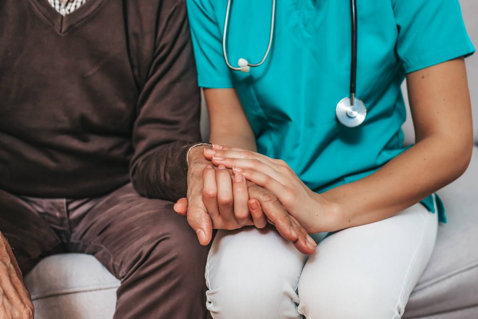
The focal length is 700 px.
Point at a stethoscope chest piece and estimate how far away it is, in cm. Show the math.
Location: (351, 112)
Opposite edges: (336, 107), (365, 117)
Size in the image = sqrt((365 - 336)^2 + (117 - 107)^2) = 31 px
Actual size ≈ 4.5 cm
Depth = focal length * actual size / size in the image = 700 * 4.5 / 31 = 101.6 cm
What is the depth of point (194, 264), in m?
1.04
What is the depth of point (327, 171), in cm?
111.0
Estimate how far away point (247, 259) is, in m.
0.98
